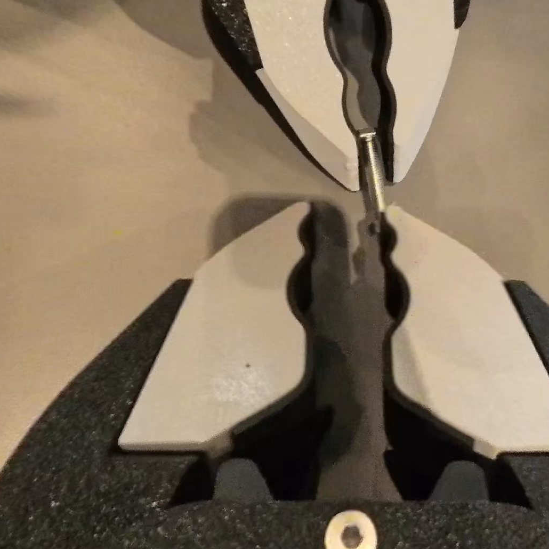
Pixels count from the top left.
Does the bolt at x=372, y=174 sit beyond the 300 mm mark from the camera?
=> no
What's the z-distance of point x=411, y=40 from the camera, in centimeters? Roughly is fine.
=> roughly 13 cm
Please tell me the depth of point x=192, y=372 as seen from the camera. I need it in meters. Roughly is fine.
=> roughly 0.08 m
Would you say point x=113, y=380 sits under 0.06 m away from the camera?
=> no
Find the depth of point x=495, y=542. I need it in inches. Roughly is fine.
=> roughly 2 in
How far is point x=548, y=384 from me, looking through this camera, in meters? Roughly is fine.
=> roughly 0.07 m
